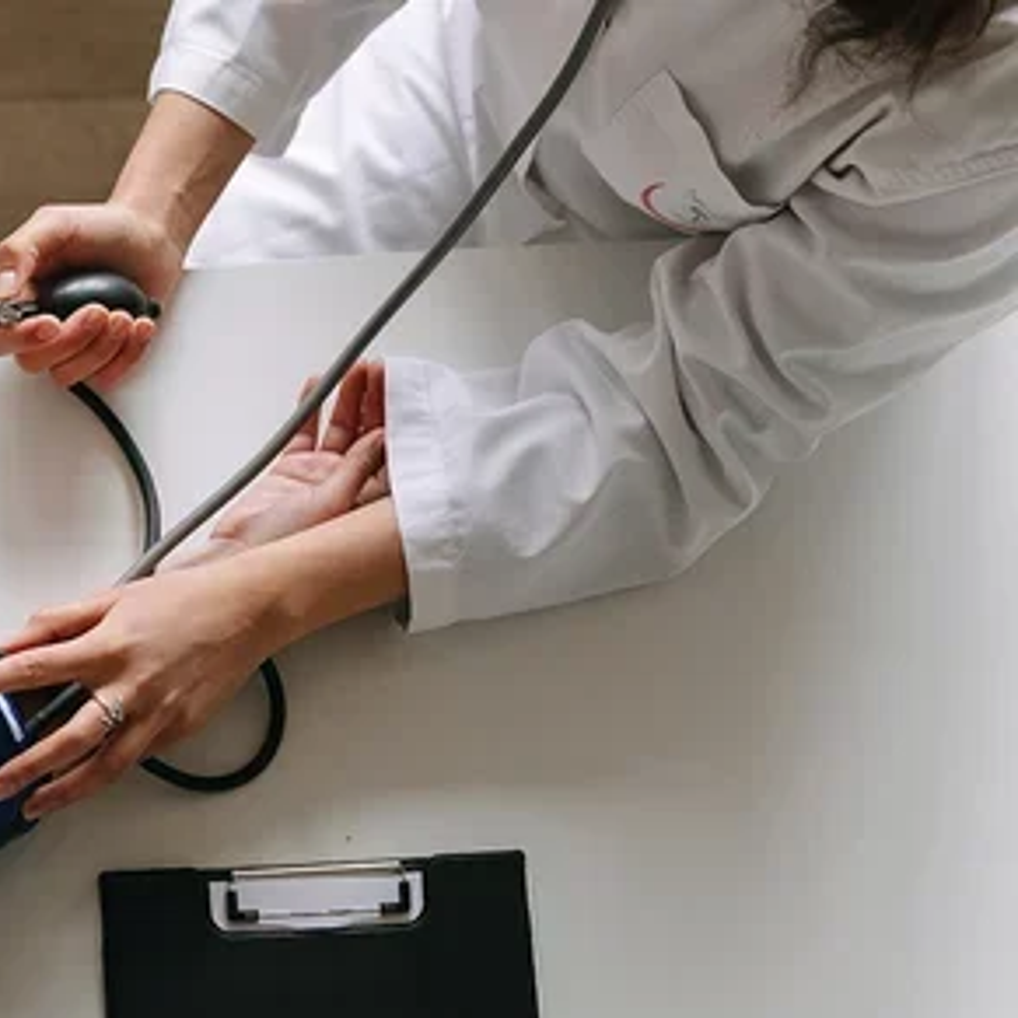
- How long do you think the clipboard clip @ (316, 897) is (m)? Reply in plain English.
- That's around 0.11 m.
